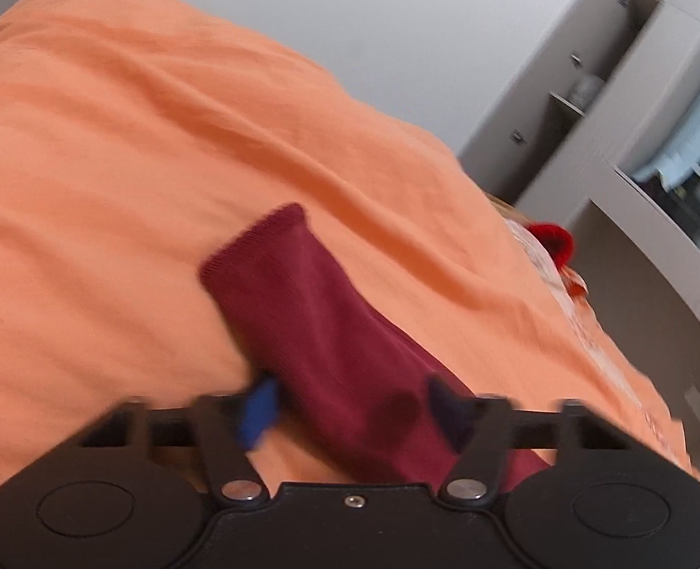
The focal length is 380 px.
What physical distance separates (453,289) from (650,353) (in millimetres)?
2042

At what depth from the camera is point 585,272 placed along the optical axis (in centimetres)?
188.9

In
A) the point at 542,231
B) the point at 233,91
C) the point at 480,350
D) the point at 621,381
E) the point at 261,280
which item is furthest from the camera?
the point at 542,231

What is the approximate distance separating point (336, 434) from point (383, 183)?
0.225 metres

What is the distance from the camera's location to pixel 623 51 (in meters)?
1.527

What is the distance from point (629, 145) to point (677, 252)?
53.2 centimetres

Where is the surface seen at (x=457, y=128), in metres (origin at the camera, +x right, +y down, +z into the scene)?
(0.493, -0.724, 1.622)

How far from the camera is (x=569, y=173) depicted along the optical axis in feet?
5.054

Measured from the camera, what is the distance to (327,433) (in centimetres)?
13.5

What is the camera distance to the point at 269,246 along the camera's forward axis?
0.542ft

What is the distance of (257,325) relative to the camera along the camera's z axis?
145 millimetres

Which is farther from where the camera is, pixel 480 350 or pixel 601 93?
pixel 601 93

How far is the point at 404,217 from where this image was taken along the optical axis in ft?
1.030

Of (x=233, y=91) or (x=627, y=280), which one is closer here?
(x=233, y=91)

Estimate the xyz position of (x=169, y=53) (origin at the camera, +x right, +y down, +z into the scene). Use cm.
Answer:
(-13.2, -16.9, 21.8)

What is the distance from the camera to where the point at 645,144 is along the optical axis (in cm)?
134.4

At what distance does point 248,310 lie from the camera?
0.148 metres

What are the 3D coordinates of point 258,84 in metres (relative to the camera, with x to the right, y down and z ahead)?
(-0.067, -0.145, 0.245)

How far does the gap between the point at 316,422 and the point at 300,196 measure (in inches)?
5.94

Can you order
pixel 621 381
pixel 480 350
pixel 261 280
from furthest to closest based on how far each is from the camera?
pixel 621 381 → pixel 480 350 → pixel 261 280

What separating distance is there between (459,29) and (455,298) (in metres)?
1.427

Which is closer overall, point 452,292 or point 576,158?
point 452,292

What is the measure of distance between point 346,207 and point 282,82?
11.7 cm
